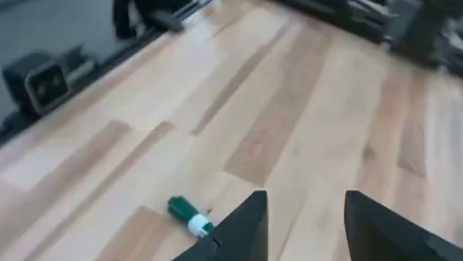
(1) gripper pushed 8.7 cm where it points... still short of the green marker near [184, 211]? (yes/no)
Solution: Yes
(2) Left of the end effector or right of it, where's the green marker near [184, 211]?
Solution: Confirmed: left.
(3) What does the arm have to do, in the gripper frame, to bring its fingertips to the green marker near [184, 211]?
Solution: Move the gripper 8.9 cm left, 10.6 cm down and 16.4 cm forward.
